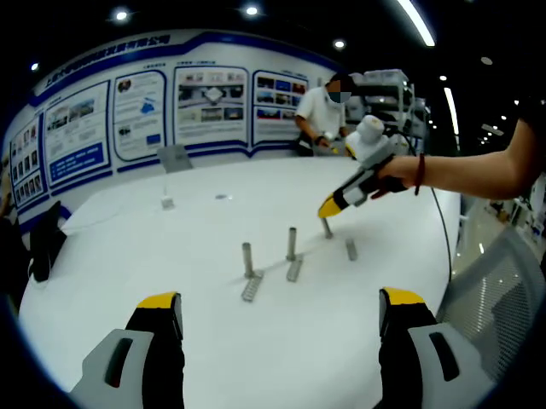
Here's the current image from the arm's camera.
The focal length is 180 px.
Q1. Between point <202, 69> and point <219, 337>, which is further from where the shot was taken? Answer in a sentence.
A1. Point <202, 69> is farther.

Q2. Between point <160, 268> and point <240, 299>, which is further from where the shot was taken? Answer in a sentence.
A2. Point <160, 268> is farther.

Q3. Between point <313, 289> and point <308, 109>, which is further from where the shot was taken? Answer in a sentence.
A3. Point <308, 109> is farther.

Q4. Quick one: depth of point <411, 106>, in metres? Tell me briefly.
A4. 1.921 m from the camera.

Q5. How far apart, point to point, are point <219, 337> and point <313, 289>, in metres? Tell me briefly.
A5. Close to 0.142 m.

Q6. How long would a straight line from point <202, 69> to point <160, 268> be, in metres? Tell me briefly.
A6. roughly 2.317 m

